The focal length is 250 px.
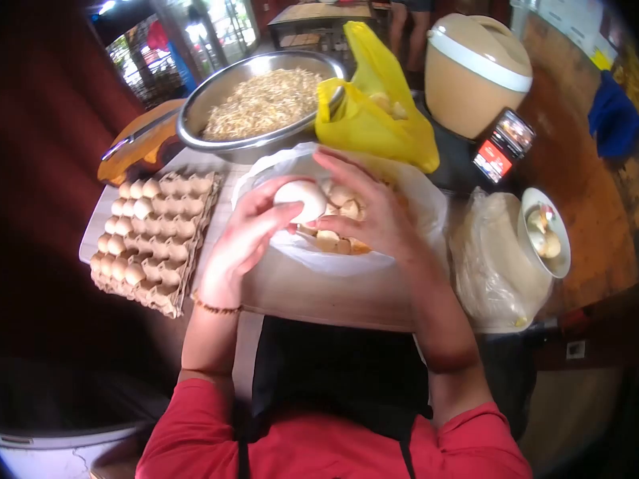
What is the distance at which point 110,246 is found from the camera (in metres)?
0.389

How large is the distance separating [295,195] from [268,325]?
43.7 centimetres

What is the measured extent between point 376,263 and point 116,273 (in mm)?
491

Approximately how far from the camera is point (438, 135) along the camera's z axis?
46.0 centimetres

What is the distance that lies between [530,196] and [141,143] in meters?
0.905

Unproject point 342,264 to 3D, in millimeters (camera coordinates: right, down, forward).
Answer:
(32, 36, 351)

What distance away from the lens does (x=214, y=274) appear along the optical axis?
0.258 meters

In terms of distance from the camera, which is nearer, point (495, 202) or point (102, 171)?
point (495, 202)

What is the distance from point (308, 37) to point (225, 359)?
86.27 inches

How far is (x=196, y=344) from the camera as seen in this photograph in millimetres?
281

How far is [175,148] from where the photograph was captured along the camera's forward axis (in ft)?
1.842

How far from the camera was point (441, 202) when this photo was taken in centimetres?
34.0

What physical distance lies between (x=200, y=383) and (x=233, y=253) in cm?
17.8

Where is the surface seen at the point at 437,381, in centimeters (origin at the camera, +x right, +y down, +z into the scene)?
(17.3, 20.5, 28.2)

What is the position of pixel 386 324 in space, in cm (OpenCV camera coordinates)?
(9.7, 12.2, 32.9)

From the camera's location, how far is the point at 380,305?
34.2 centimetres

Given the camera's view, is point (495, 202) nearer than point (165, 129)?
Yes

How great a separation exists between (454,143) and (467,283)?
1.069 ft

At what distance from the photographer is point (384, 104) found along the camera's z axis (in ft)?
1.472

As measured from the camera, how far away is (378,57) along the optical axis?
305 millimetres
